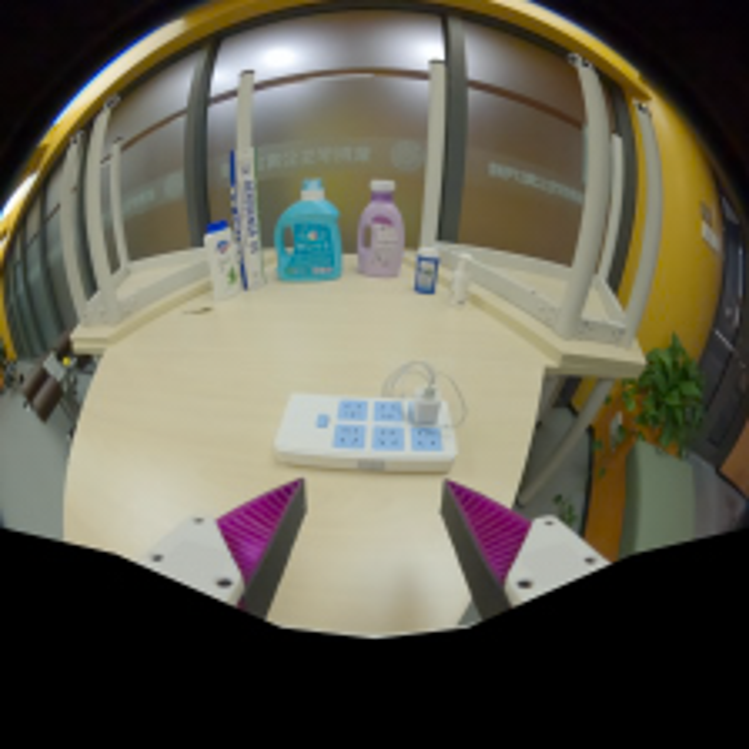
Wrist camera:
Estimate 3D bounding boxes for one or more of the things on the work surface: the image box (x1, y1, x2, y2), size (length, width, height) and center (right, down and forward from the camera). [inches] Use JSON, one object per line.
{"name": "white power strip", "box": [274, 395, 458, 471], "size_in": [7.8, 3.6, 1.2], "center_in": [-0.4, 2.9, 13.3]}

